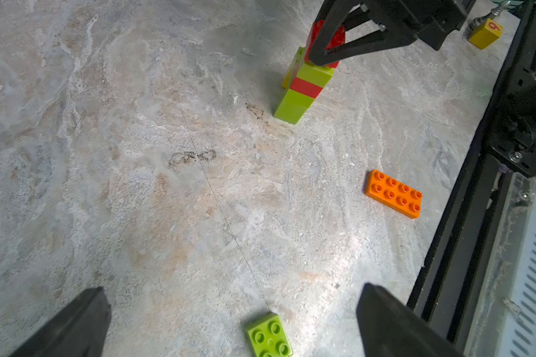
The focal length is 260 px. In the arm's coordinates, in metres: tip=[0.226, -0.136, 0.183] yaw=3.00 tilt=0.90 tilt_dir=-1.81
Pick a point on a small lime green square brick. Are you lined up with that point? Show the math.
Small lime green square brick: pixel (271, 350)
Going straight down, the gripper lands at: (210, 284)
Offset right in the picture ≈ 0.057 m
Offset up in the picture ≈ -0.052 m
Picture right, in the arm's axes = (cos(yaw), sin(yaw)) = (cos(3.00), sin(3.00)) = (-0.990, 0.141)
Picture up, in the arm's axes = (-sin(yaw), cos(yaw)) = (-0.141, -0.990)
Move = offset right * picture right + offset up * picture up = 0.057 * (-0.990, 0.141) + (-0.052) * (-0.141, -0.990) = (-0.049, 0.060) m
Target = tip + move = (0.226, -0.136) + (-0.049, 0.060) = (0.177, -0.076) m
Length of the move = sqrt((-0.049)^2 + 0.060^2) = 0.077 m
Lined up (within 0.02 m)? 0.077 >= 0.02, so no
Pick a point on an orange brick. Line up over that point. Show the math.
Orange brick: pixel (397, 195)
Going straight down, the gripper lands at: (210, 284)
Offset right in the picture ≈ 0.223 m
Offset up in the picture ≈ 0.088 m
Picture right, in the arm's axes = (cos(yaw), sin(yaw)) = (cos(3.00), sin(3.00)) = (-0.990, 0.141)
Picture up, in the arm's axes = (-sin(yaw), cos(yaw)) = (-0.141, -0.990)
Move = offset right * picture right + offset up * picture up = 0.223 * (-0.990, 0.141) + 0.088 * (-0.141, -0.990) = (-0.233, -0.056) m
Target = tip + move = (0.226, -0.136) + (-0.233, -0.056) = (-0.007, -0.192) m
Length of the move = sqrt((-0.233)^2 + (-0.056)^2) = 0.240 m
Lined up to begin with (within 0.02 m)? 0.240 >= 0.02, so no
